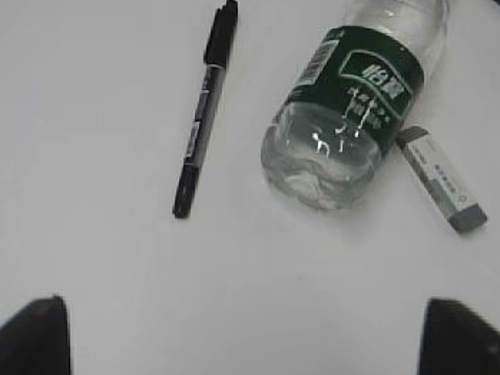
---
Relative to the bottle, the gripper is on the left.
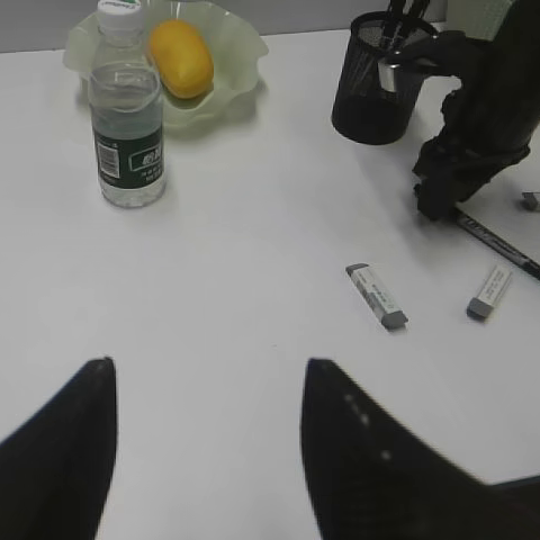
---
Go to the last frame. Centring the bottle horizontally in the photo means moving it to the right.
